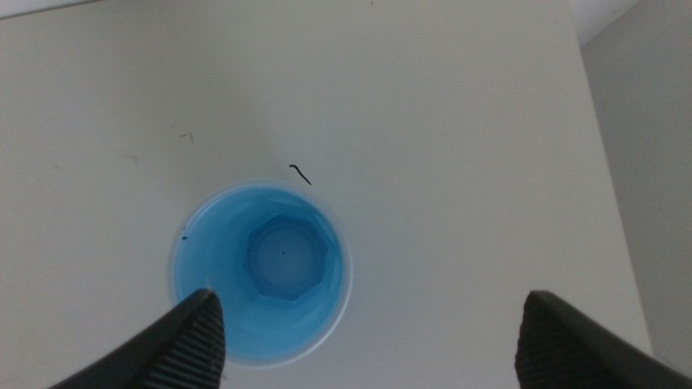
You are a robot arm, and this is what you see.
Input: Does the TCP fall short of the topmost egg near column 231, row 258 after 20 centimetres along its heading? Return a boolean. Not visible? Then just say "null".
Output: null
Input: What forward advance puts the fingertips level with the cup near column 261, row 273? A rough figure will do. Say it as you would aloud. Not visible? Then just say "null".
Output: Fifteen centimetres.
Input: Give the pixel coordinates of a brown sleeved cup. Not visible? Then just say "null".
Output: null
